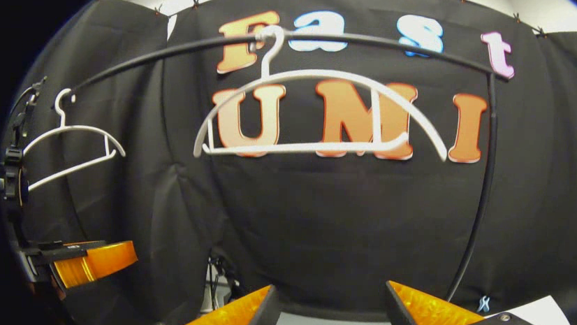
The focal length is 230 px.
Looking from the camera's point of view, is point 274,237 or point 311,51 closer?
point 311,51

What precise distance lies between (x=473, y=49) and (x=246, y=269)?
5.835 feet

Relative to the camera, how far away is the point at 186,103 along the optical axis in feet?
3.114

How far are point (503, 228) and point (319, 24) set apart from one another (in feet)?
4.739

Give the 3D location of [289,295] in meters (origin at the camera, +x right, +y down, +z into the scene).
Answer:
(-0.026, 0.857, 1.060)

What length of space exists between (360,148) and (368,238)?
818 millimetres

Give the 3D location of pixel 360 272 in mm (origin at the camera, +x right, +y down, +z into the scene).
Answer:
(332, 602, 911)

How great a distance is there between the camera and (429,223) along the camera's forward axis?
2.603ft

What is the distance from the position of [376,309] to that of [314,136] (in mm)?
1140

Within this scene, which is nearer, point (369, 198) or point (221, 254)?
point (369, 198)

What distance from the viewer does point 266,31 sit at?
10.44 inches

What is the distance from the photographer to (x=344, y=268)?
0.928m

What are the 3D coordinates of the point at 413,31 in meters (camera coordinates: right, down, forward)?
(0.498, -0.673, 0.694)

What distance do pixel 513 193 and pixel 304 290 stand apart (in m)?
1.272

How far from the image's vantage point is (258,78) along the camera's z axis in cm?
86.7

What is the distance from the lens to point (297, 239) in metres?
0.958

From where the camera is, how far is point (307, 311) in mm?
1064

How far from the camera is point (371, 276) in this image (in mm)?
901

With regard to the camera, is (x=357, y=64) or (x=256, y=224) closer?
(x=357, y=64)

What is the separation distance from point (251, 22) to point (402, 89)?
2.451 ft

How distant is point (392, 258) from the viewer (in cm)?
86.2
